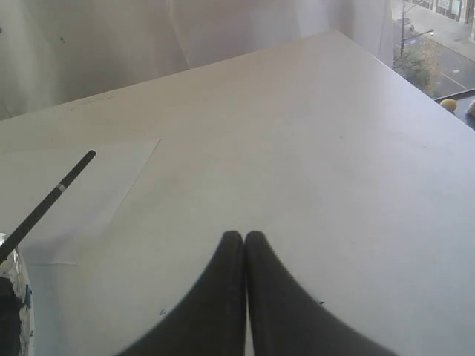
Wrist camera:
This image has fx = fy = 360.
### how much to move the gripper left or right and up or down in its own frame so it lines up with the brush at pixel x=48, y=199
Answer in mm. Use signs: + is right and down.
[-191, 93]

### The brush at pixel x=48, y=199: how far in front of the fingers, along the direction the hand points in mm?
241

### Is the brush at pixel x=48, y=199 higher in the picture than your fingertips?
yes

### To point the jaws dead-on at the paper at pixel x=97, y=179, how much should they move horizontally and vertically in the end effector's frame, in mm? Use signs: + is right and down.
[-174, 109]

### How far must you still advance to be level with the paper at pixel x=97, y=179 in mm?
330

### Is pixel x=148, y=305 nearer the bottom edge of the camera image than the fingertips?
yes

